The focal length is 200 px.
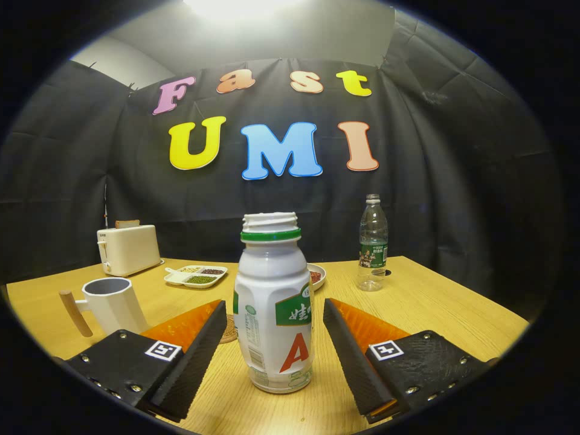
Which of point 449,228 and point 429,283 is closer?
point 429,283

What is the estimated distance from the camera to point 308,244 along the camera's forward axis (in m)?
0.840

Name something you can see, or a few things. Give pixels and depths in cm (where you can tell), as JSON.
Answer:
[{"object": "wooden handle", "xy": [75, 313]}, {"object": "light wooden table", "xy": [431, 308], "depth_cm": 24.2}, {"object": "green label", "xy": [373, 243], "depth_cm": 36.0}]

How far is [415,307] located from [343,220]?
59.0cm

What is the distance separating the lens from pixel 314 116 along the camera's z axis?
0.830 m

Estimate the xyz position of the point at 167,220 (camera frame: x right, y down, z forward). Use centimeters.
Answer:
(-65.6, 1.4, 92.3)

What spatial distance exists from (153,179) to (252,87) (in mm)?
832

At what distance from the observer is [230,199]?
876mm

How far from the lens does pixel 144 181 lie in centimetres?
94.8

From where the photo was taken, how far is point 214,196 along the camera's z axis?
887 mm

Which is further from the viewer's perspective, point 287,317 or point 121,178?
point 121,178

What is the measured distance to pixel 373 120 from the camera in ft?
2.627

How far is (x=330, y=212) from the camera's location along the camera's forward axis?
2.733 feet

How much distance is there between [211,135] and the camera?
890mm

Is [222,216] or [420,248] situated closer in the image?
[420,248]

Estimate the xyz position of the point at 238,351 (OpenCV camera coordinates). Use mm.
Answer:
(-64, 200, 194)

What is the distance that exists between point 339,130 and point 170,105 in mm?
1110

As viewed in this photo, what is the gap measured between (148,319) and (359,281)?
43.1 cm
